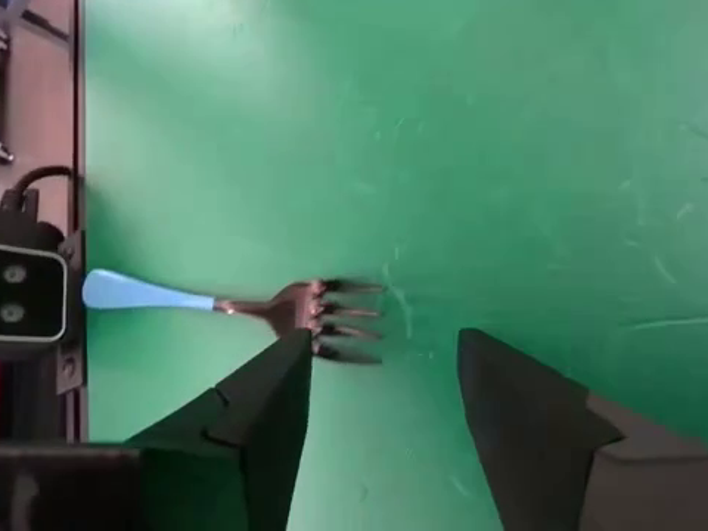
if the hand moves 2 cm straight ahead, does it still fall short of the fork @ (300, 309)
yes
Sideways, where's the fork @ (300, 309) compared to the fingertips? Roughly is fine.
left: 2 cm
